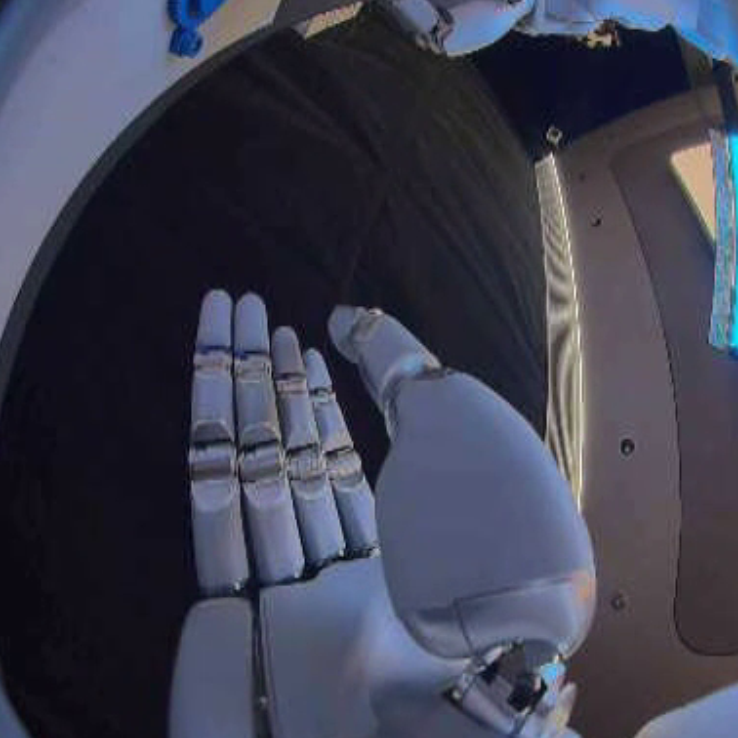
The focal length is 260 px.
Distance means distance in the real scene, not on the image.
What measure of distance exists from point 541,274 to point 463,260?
1121 millimetres

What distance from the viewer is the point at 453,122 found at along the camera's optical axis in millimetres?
1125

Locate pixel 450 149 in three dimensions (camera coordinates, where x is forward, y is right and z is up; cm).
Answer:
(105.7, 35.8, 84.1)

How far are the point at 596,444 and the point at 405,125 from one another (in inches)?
67.22

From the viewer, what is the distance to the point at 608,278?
50.97 inches

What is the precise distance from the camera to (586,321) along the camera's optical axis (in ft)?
4.595

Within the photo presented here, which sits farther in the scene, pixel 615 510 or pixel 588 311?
pixel 588 311

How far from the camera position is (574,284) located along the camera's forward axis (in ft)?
5.002

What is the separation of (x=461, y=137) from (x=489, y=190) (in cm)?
27.8

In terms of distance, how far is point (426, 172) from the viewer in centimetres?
92.5

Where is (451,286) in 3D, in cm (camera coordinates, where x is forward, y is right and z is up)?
(94.1, 30.6, 25.4)

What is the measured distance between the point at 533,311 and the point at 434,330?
1039 mm

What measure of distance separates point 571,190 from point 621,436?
1650 mm

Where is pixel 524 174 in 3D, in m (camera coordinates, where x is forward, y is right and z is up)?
(1.736, 1.235, 1.326)

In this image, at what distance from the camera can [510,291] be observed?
1259 millimetres

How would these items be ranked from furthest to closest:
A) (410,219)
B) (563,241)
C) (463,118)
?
(563,241), (463,118), (410,219)

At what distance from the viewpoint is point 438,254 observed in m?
0.911

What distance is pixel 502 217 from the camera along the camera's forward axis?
1319 mm

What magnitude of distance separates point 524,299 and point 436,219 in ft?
2.648

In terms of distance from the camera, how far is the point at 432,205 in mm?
922

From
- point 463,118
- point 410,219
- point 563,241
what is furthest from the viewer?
point 563,241

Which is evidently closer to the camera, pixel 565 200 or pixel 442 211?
pixel 442 211
